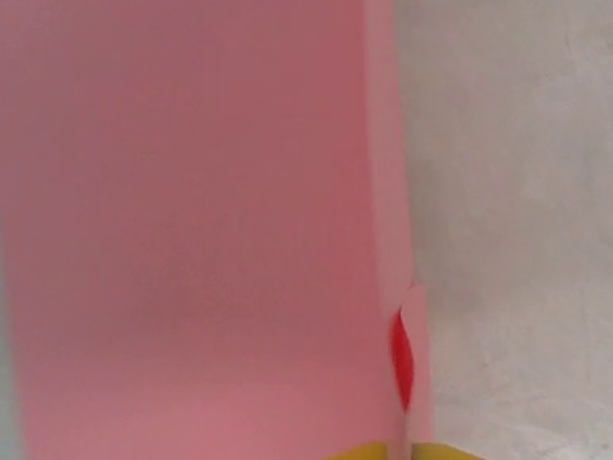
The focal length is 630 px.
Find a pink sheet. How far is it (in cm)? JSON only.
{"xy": [185, 13], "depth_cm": 14.4}
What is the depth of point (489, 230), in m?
0.150
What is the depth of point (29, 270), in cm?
14.7
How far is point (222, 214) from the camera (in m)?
0.147
